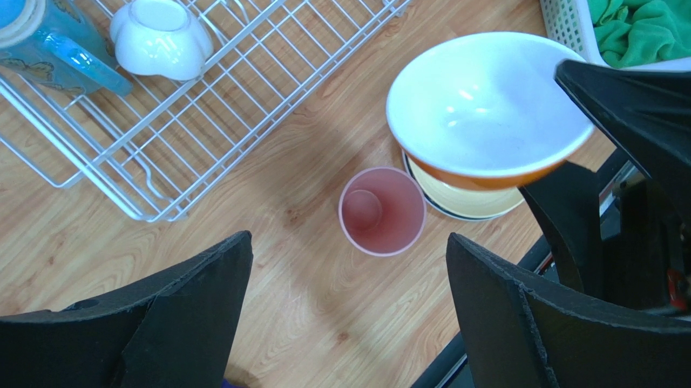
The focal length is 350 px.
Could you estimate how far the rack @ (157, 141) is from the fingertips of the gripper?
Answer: 37.9cm
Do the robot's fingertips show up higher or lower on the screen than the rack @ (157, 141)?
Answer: lower
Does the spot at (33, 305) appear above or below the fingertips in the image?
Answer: below
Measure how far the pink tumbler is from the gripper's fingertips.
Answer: 31.7cm
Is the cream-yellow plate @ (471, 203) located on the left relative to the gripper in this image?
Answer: no
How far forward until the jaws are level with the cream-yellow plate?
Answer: 21.3cm
